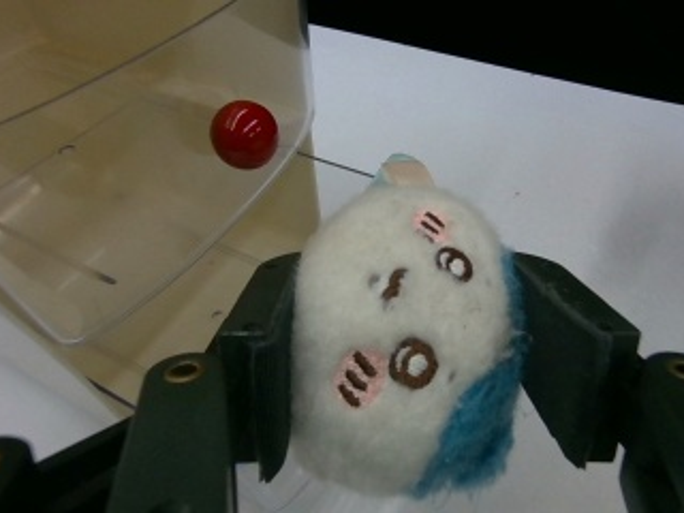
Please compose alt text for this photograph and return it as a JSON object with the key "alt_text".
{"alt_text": "A dark gripper grasps a white and blue plush toy near a cream-coloured unit with a transparent front and a glossy red ball-shaped knob."}
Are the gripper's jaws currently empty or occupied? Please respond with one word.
Occupied
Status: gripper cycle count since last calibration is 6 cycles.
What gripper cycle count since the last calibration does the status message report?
6 cycles
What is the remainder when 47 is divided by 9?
The remainder when 47 is divided by 9 is 2.
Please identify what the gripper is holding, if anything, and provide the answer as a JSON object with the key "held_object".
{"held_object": "white and blue plush toy with an embroidered face"}
Is the point at x=400, y=60 in front of the plush toy near x=407, y=353, as seen from the camera? (yes/no)
No.
Let me know how far beyond the point at x=16, y=135 the point at x=627, y=78 sits along the viewing direction. In cm, please. No need to be exact. Number only.
36
